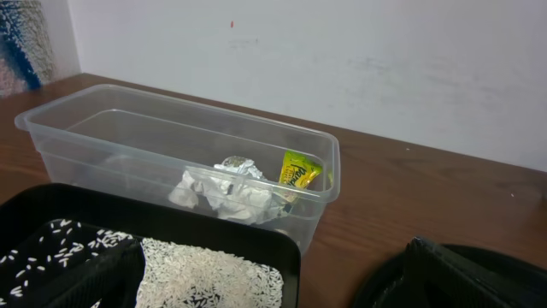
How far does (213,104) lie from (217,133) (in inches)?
10.24

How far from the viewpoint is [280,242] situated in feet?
0.874

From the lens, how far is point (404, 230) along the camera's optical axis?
0.364 m

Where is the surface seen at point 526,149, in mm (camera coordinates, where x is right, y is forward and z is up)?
(523, 577, 11)

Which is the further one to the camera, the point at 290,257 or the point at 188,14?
the point at 188,14

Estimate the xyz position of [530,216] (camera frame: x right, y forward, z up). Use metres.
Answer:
(0.405, 0.439, -0.100)

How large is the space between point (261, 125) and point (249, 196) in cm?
12.6

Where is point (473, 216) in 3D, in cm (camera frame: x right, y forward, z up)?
(29.9, 41.7, -9.3)

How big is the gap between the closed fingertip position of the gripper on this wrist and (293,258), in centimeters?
18.1

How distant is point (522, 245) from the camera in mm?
379

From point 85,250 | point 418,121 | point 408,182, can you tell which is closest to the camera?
point 85,250

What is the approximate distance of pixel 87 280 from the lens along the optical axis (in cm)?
6.9

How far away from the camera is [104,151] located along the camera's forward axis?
0.825 feet

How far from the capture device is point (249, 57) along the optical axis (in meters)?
0.576

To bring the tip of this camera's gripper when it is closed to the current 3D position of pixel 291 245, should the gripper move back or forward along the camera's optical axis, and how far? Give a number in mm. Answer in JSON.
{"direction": "forward", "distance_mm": 167}

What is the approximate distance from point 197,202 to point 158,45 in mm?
466

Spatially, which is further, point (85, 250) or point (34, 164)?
point (34, 164)

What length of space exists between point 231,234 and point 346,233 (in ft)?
0.493

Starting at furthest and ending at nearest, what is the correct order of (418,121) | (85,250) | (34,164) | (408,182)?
(418,121) > (408,182) > (34,164) > (85,250)

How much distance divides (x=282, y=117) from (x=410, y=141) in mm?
285

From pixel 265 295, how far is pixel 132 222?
151 mm

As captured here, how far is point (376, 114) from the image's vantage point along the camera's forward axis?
1.933ft

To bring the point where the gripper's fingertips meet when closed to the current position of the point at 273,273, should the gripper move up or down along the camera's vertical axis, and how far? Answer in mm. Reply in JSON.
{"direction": "down", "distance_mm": 84}

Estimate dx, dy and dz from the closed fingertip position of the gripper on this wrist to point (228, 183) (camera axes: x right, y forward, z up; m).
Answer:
(-0.042, 0.154, 0.008)

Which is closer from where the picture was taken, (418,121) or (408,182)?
(408,182)

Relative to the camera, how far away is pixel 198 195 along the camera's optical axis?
10.47 inches

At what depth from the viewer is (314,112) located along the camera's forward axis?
0.609m
